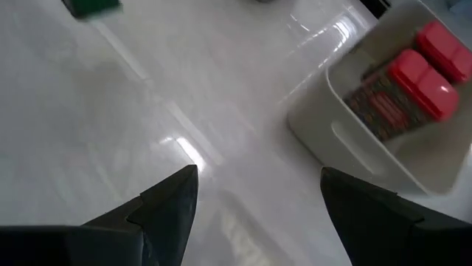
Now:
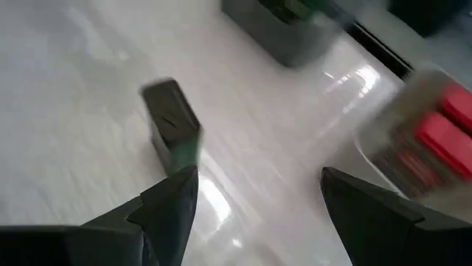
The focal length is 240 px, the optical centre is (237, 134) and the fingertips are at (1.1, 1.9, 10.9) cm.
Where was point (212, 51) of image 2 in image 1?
out of view
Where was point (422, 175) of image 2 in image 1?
[392, 118]
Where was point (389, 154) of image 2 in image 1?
[360, 97]
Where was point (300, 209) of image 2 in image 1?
[266, 155]
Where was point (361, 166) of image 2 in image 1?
[333, 108]
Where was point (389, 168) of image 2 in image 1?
[360, 111]
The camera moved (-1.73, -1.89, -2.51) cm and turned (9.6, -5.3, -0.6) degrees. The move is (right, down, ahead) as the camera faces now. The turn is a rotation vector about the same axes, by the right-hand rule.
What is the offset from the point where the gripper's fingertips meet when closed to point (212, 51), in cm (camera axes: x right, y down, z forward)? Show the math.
Same point in image 1: out of view, so can't triangulate
Depth by eye ~ 33.4 cm
Right of the camera = (x - centre x) * depth / focal length = (212 - 237) * 33.4 / 240 = -3.5 cm
Down from the camera = (y - centre y) * depth / focal length = (51 - 134) * 33.4 / 240 = -11.6 cm
From the fingertips = (right, down, depth) - fingertips = (-3.5, -11.6, 33.4) - (1.1, 1.9, 10.9) = (-4.6, -13.5, 22.5) cm
If I closed now, would that point be between the fingertips? no
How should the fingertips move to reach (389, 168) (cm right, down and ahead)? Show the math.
Same point in image 1: (360, 111)
Lens distortion: small
With the camera's turn undone = (360, 111) rotated by (-9.6, 5.3, 0.6) degrees = (389, 153)
Parallax in y = 153 - 168 = -15 px
Pixels from centre = 153 - 134 = 19 px
Depth = (focal length * move down - pixels from centre * move ahead) / parallax = (240 * (-1.89) - 19 * (-2.51)) / (-15) = (-453.6 - (-47.69)) / (-15) = -405.91 / (-15) = 27.1 cm
Right of the camera ~ 17.4 cm
Down from the camera ~ 3.8 cm
From the fingertips = (right, down, depth) - fingertips = (17.4, 3.8, 27.1) - (1.1, 1.9, 10.9) = (16.3, 1.9, 16.2) cm
If I closed now, would that point be between the fingertips? no
